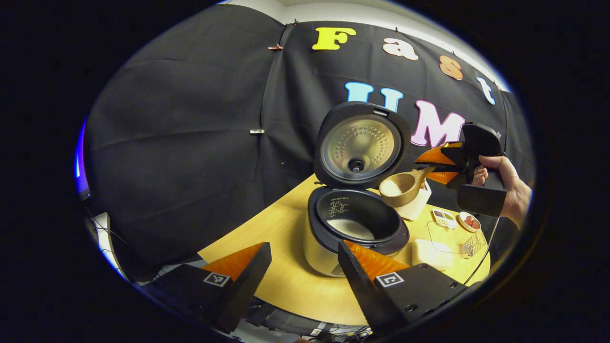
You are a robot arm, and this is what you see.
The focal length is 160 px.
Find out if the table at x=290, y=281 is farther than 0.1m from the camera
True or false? True
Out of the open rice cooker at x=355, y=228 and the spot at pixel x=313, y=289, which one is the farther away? The open rice cooker at x=355, y=228 is further.
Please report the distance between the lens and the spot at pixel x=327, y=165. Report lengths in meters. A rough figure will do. Close to 0.37m.
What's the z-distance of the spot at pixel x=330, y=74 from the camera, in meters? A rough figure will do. Approximately 0.73m.
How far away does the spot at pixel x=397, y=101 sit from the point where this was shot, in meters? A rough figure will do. I'd estimate 0.64m.
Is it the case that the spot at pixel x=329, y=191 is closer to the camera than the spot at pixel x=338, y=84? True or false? True
